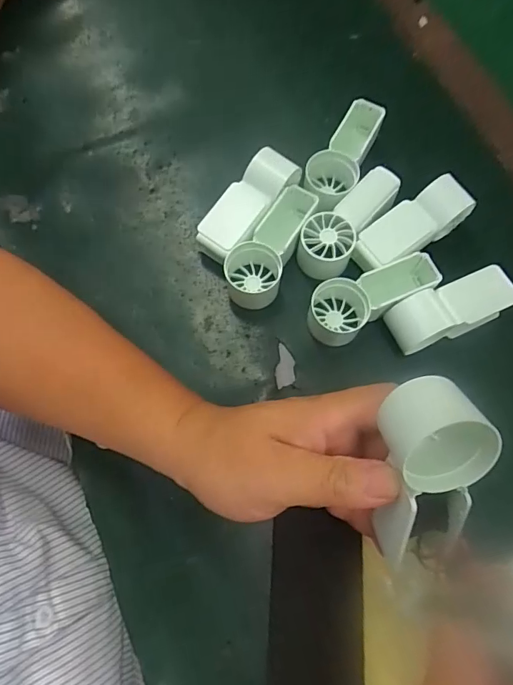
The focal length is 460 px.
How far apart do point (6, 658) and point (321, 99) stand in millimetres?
751

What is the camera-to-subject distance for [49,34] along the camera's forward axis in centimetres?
42.8

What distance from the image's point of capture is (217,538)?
295 millimetres

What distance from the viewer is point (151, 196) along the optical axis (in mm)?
371

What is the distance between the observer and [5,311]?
0.840 feet

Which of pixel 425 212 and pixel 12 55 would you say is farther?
pixel 12 55

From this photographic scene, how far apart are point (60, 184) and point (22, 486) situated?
234mm

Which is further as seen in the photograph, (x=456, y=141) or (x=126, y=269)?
(x=456, y=141)

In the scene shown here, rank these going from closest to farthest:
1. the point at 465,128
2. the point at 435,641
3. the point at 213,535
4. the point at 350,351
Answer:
the point at 435,641 → the point at 213,535 → the point at 350,351 → the point at 465,128

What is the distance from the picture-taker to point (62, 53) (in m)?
0.425

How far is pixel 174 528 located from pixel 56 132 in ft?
1.087

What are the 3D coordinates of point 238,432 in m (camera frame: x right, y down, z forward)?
(-0.008, 0.043, 0.221)

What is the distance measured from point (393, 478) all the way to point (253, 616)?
145 millimetres

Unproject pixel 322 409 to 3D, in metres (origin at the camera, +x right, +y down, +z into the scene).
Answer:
(0.032, 0.033, 0.226)

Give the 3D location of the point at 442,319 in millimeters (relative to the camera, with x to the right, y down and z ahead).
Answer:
(125, -15, 308)

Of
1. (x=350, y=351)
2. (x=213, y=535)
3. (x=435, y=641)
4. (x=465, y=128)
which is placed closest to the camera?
(x=435, y=641)

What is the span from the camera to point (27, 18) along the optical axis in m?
0.432

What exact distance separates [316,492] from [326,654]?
0.169m

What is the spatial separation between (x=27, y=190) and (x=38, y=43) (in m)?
0.168

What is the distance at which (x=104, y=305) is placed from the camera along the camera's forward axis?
34.0 cm

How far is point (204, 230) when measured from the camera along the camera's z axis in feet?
1.098

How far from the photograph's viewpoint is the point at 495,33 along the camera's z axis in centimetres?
49.7

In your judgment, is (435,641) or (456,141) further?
(456,141)
